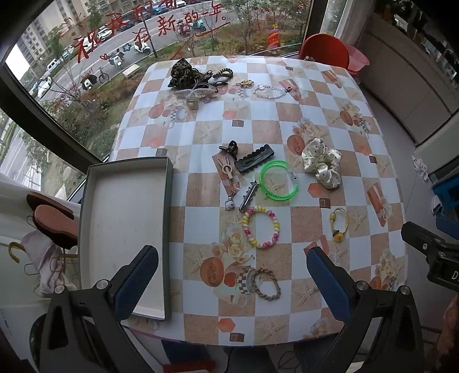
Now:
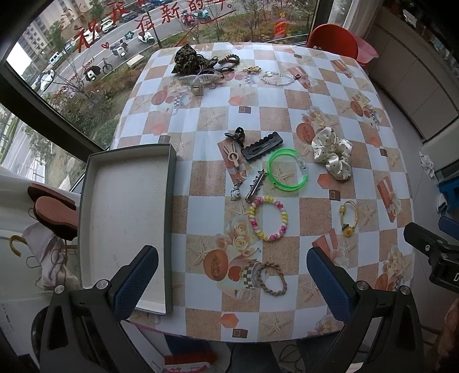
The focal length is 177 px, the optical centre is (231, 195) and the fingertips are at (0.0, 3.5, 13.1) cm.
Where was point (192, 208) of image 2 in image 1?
[189, 218]
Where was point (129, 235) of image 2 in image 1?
[128, 245]
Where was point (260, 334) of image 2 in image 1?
[256, 338]
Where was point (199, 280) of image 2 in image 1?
[196, 287]
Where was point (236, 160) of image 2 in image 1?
[230, 172]
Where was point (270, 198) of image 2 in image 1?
[262, 208]
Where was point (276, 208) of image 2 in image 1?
[268, 217]
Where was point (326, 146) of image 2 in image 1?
[315, 156]
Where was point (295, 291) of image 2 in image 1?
[289, 295]
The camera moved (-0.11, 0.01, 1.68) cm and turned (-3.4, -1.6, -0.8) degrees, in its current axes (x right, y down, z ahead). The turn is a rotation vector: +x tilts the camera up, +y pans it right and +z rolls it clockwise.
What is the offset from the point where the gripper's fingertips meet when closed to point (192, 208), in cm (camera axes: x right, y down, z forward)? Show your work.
Match in image 1: (189, 218)
Lens distortion: small
Corrected for the turn = (189, 218) rotated by (3.4, 1.6, 0.8) degrees = (194, 207)
Disparity in x = 194 − 192 = 2 px, too small to triangulate
Depth by eye ≈ 29.9 cm
Right of the camera = (x − centre x) × depth ÷ focal length = (192 − 231) × 29.9 ÷ 177 = -6.6 cm
Down from the camera = (y − centre y) × depth ÷ focal length = (208 − 195) × 29.9 ÷ 177 = 2.2 cm
Offset = (right, down, depth) − fingertips = (-6.6, 2.2, 29.9) − (0.0, 3.5, 13.1) = (-6.6, -1.3, 16.8) cm
Would the fingertips close on that exact spot? no
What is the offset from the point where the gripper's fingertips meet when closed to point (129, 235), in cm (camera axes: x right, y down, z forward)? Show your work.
Match in image 1: (128, 245)
Lens distortion: too large to triangulate
Depth by eye ≈ 28.4 cm
Right of the camera ≈ -18.9 cm
Down from the camera ≈ 7.4 cm
Offset = (right, down, depth) − fingertips = (-18.9, 7.4, 28.4) − (0.0, 3.5, 13.1) = (-18.9, 3.9, 15.3) cm
Would the fingertips close on that exact spot? no
